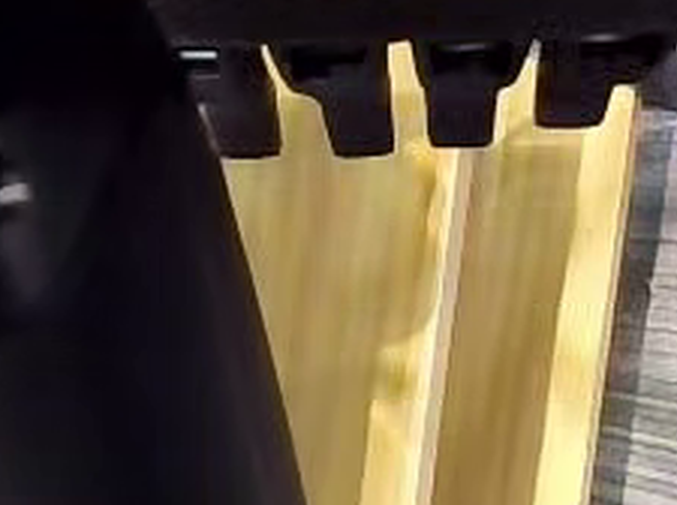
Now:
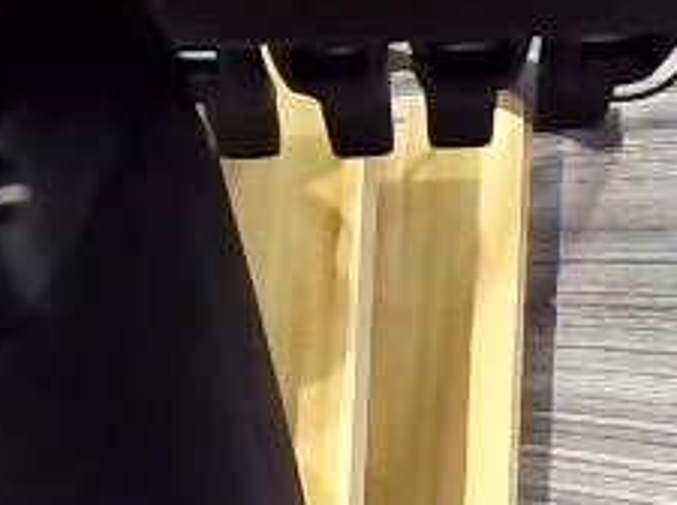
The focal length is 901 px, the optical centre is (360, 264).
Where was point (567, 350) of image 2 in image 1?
[658, 333]
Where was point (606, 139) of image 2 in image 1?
out of view
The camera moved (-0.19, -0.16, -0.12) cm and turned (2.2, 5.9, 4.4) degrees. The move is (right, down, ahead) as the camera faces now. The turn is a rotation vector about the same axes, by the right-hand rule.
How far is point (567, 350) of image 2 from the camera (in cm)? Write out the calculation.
Match in image 1: (658, 333)
Lens distortion: small
Corrected for the turn = (658, 333) rotated by (-2.2, -5.9, -4.4) degrees = (565, 346)
Shift in y = 346 - 350 = -4 px, too small to triangulate
Estimated depth ≈ 62.1 cm
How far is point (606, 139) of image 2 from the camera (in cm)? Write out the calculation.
Match in image 1: out of view, so can't triangulate
Estimated depth ≈ 61.3 cm
